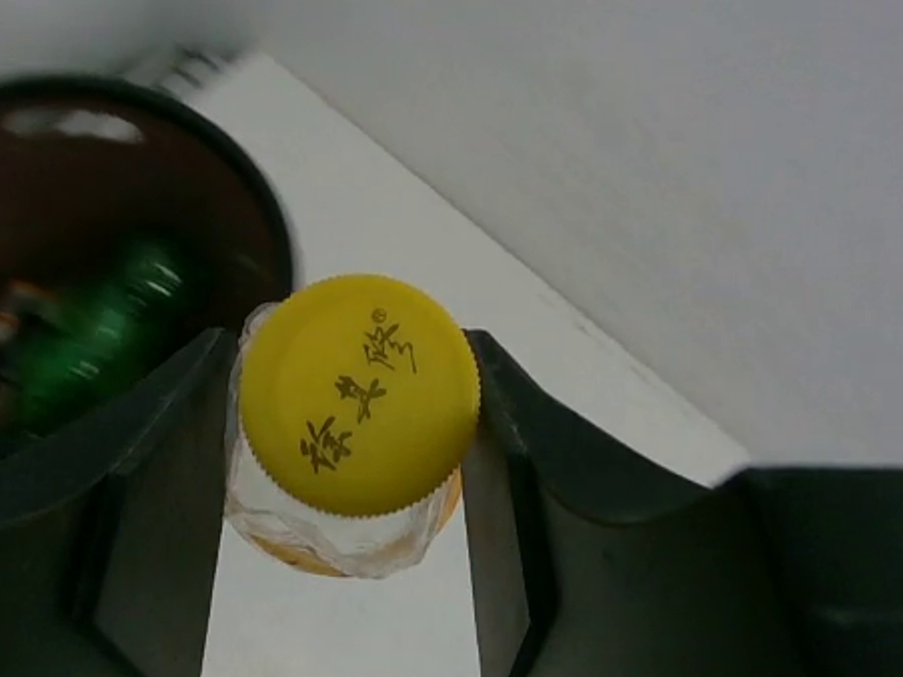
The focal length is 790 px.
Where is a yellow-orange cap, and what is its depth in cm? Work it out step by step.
Position in the image: (359, 395)
Edges: (239, 395), (479, 395)
Span in pixels = 479 − 239 = 240 px
True span ≈ 3.3 cm
Depth = focal length × true span ÷ span in pixels = 790 × 3.3 ÷ 240 = 10.9 cm
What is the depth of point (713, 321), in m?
0.70
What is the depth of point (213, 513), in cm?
12.5
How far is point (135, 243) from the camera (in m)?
0.44
